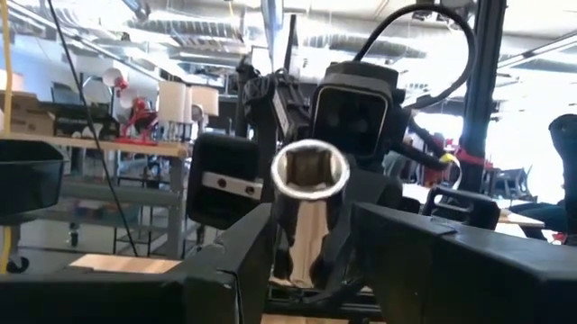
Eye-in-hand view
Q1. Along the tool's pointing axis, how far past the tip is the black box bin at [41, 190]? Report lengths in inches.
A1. 4.7in

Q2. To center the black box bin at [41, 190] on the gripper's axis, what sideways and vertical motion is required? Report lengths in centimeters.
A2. 21.6cm left; 4.5cm down

